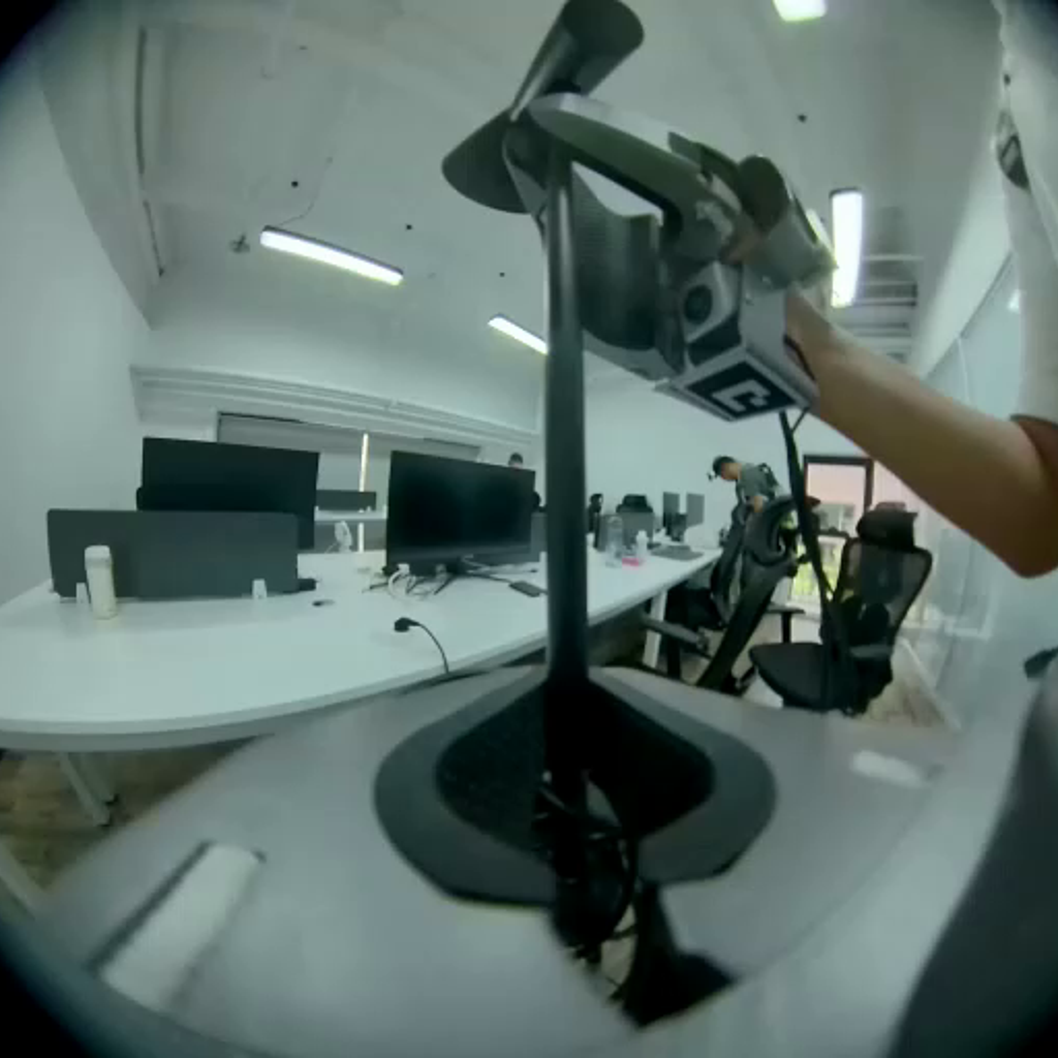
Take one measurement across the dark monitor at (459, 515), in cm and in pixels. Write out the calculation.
Actual size ≈ 37.7 cm
Endpoints: (457, 561), (462, 462)
Size in pixels = √((462 - 457)² + (561 - 462)²) = 99 px
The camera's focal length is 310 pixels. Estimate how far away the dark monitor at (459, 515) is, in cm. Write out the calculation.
Distance = focal length × actual size / size in pixels = 310 × 37.7 / 99 = 118.1 cm
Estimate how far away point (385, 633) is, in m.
0.696
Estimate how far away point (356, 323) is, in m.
3.222
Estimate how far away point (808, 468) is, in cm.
322.0
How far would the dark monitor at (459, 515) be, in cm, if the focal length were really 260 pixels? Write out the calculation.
Distance = focal length × actual size / size in pixels = 260 × 37.7 / 99 = 99.0 cm
